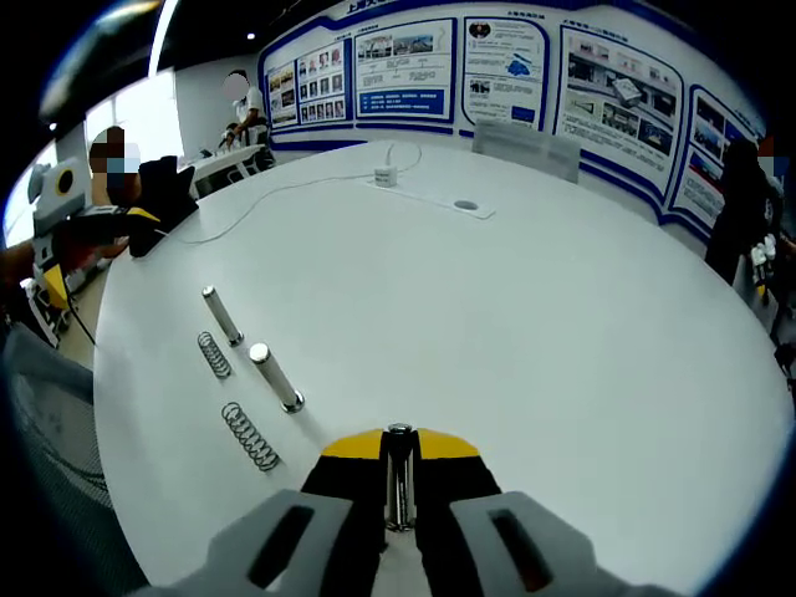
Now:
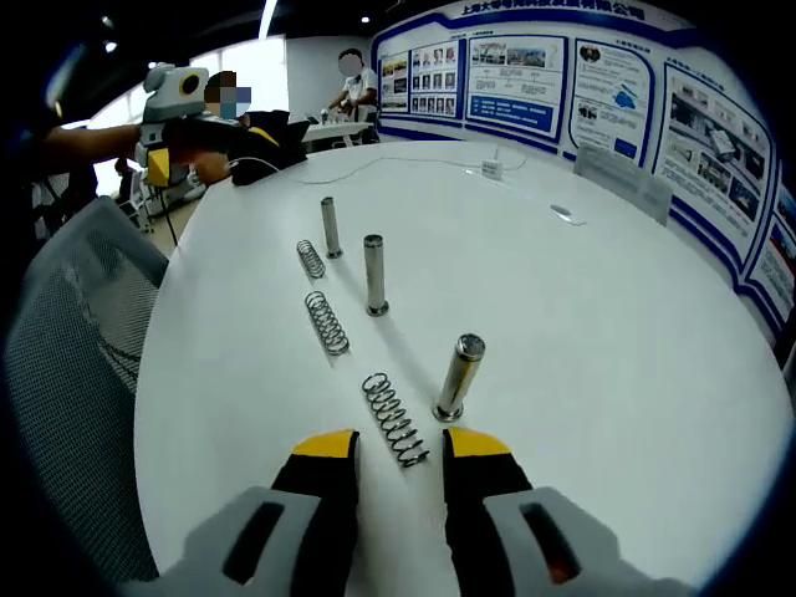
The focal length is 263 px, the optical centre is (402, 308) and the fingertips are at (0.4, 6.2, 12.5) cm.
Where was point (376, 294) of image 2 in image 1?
[285, 392]
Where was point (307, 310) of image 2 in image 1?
[227, 424]
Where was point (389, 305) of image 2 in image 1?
[302, 398]
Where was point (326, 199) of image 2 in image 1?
[208, 291]
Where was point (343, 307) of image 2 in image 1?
[261, 410]
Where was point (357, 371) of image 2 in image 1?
[295, 479]
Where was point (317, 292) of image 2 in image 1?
[231, 404]
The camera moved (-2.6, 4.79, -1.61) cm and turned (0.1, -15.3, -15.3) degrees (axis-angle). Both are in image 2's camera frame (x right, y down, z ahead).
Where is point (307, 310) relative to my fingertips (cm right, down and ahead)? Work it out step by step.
Same point in image 1: (227, 424)
Lens distortion: too large to triangulate
Depth by eye ≈ 18.9 cm
Right of the camera ≈ -7.1 cm
Down from the camera ≈ 0.1 cm
From the fingertips = (right, down, depth) - fingertips = (-7.1, 0.1, 18.9) - (0.4, 6.2, 12.5) = (-7.5, -6.1, 6.4) cm
Would closing now pinch that exact spot? no
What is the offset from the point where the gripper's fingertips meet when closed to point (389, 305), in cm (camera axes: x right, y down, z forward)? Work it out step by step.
Same point in image 1: (302, 398)
Lens distortion: small
Corrected for the turn = (302, 398) rotated by (-0.1, 15.3, 15.3) degrees = (357, 374)
Shift in y = 374 - 305 = 69 px
Pixels from centre = 374 - 308 = 66 px
Depth = (focal length * move down - pixels from centre * move ahead) / shift = (263 * 4.79 - 66 * (-1.61)) / 69 = (1259.77 - (-106.26)) / 69 = 1366.03 / 69 = 19.8 cm
Right of the camera = (x - centre x) * depth / focal length = (389 - 402) * 19.8 / 263 = -1.0 cm
Down from the camera = (y - centre y) * depth / focal length = (305 - 308) * 19.8 / 263 = -0.2 cm
From the fingertips = (right, down, depth) - fingertips = (-1.0, -0.2, 19.8) - (0.4, 6.2, 12.5) = (-1.4, -6.4, 7.3) cm
Would closing now pinch that exact spot? no
